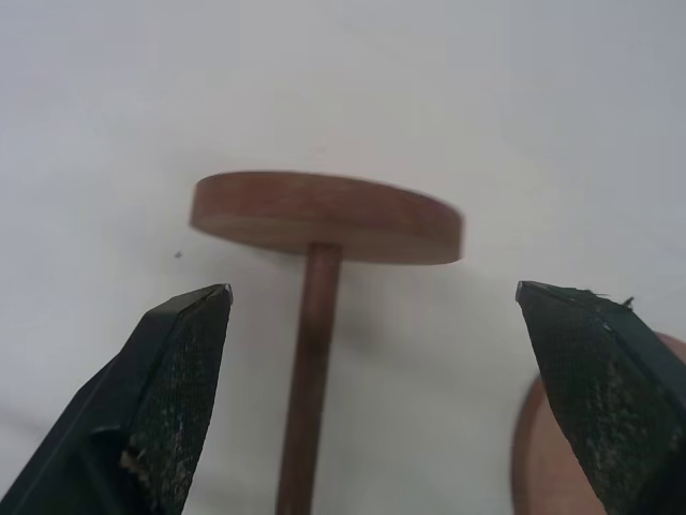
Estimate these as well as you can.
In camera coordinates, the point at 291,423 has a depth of 0.137 m.
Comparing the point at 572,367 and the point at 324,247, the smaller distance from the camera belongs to the point at 572,367.
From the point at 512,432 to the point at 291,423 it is 0.109 m.
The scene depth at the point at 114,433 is 0.055 m.
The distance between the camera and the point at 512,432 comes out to 0.188 m.
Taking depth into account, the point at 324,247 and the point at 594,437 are 0.099 m apart.
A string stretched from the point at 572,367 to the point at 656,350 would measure 0.016 m.
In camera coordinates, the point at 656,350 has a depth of 0.064 m.
